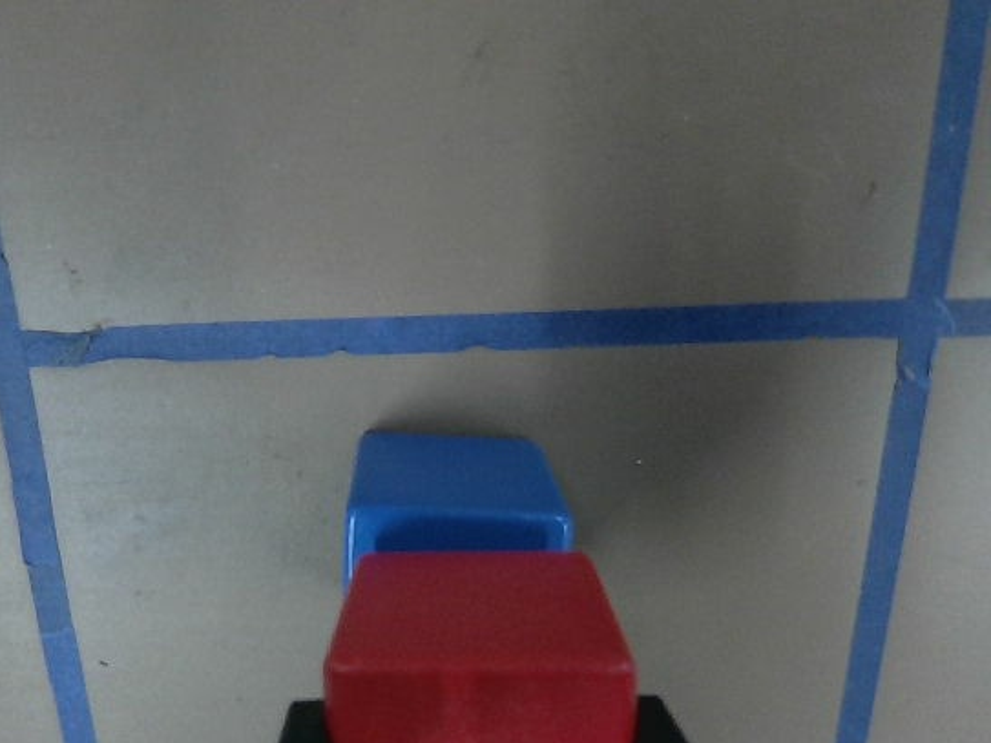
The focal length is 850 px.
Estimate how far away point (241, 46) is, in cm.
19.7
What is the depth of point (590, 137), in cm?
20.4
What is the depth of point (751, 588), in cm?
24.5
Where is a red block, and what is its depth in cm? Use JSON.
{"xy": [482, 667], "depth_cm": 13.9}
